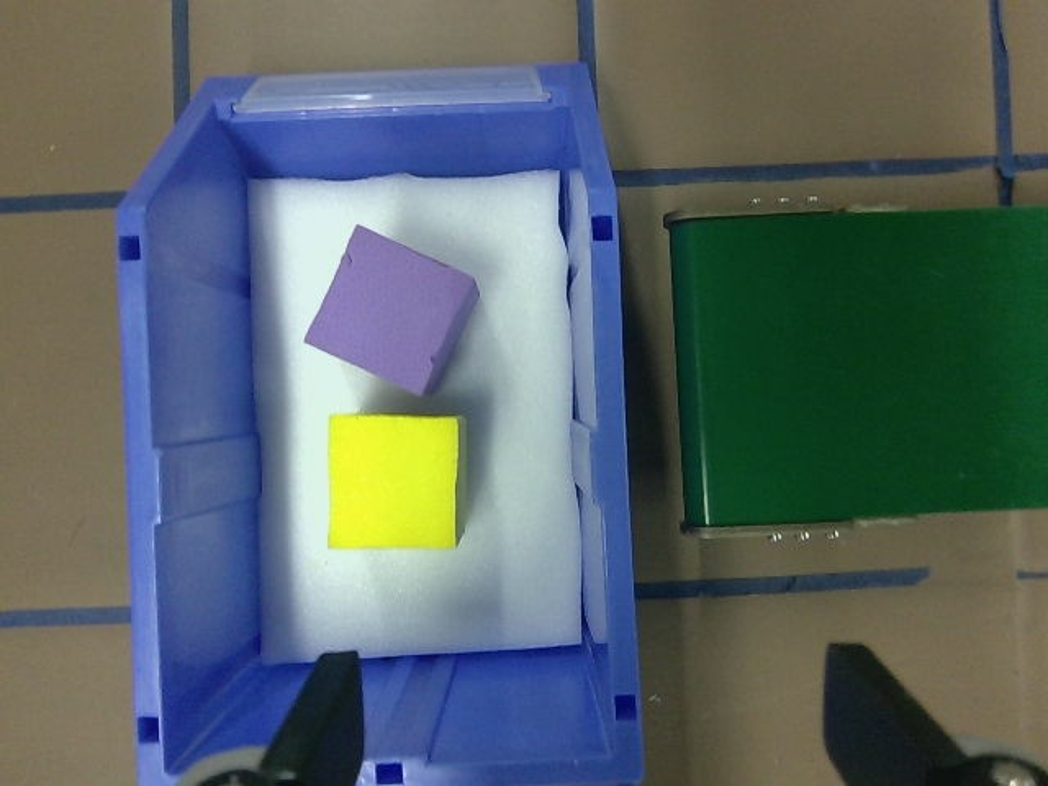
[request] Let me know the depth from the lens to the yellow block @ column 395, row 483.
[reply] About 34.8 cm
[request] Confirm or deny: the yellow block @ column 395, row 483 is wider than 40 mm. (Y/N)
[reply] Y
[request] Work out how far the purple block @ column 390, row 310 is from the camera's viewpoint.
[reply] About 35.3 cm
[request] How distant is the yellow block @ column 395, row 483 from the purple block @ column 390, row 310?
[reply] About 8.0 cm
